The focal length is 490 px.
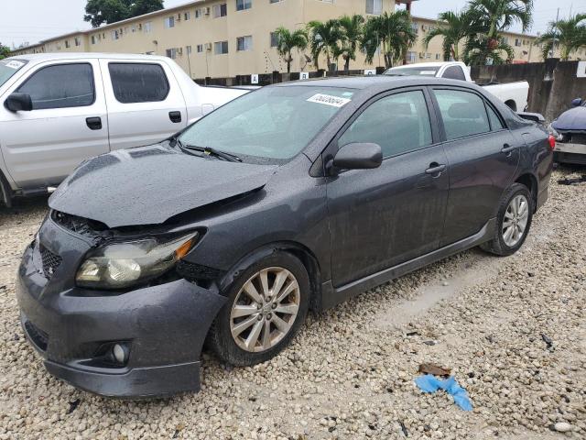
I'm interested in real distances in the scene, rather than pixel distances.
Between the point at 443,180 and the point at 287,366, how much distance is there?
5.88 feet

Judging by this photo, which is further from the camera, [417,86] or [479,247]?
[479,247]

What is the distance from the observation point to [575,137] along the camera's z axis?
25.5ft

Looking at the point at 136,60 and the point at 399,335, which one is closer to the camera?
the point at 399,335

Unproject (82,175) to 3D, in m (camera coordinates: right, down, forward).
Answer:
(-1.32, -0.28, 3.06)

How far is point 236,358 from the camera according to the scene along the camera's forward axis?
2752mm

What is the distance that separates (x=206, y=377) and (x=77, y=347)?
0.76 meters

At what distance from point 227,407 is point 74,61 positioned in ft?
15.1

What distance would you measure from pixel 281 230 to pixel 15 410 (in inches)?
66.0

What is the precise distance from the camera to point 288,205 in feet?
9.11

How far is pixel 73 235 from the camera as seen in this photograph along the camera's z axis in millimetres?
2504

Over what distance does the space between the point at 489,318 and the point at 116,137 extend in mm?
4465

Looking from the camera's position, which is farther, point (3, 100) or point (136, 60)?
point (136, 60)

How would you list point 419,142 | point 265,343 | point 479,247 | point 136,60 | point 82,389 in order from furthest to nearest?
point 136,60
point 479,247
point 419,142
point 265,343
point 82,389

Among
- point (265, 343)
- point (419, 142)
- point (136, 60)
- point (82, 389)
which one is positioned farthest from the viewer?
point (136, 60)

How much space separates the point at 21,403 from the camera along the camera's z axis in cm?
259

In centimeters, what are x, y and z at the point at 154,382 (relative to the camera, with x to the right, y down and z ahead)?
(-66, 78, 234)

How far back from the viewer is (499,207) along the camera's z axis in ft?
14.1

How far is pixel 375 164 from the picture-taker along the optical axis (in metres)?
2.90

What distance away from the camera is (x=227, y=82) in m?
22.2

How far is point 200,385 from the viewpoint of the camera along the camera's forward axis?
8.20 ft

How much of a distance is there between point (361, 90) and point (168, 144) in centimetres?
149

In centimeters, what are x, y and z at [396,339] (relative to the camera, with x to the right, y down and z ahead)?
(69, 80, 326)
